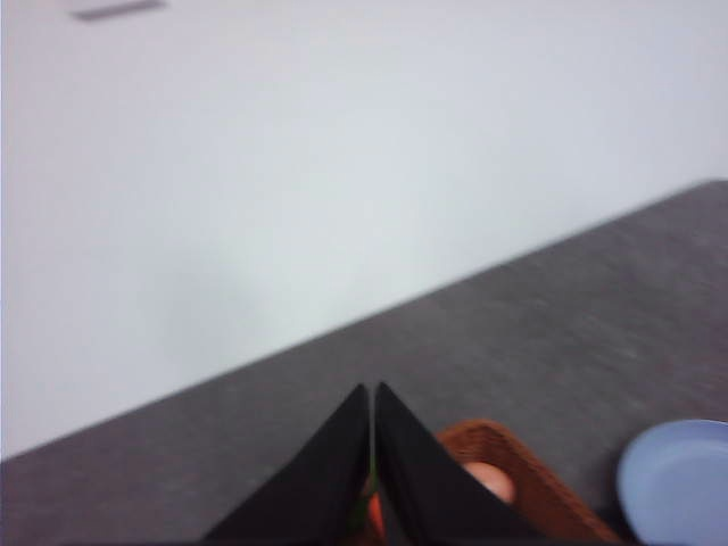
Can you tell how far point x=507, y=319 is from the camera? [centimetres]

79 cm

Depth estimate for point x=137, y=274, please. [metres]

0.66 m

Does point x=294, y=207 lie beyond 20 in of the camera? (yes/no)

yes

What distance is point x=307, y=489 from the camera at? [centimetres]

8 cm

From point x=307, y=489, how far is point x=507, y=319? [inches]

29 in

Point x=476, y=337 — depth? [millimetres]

764 mm

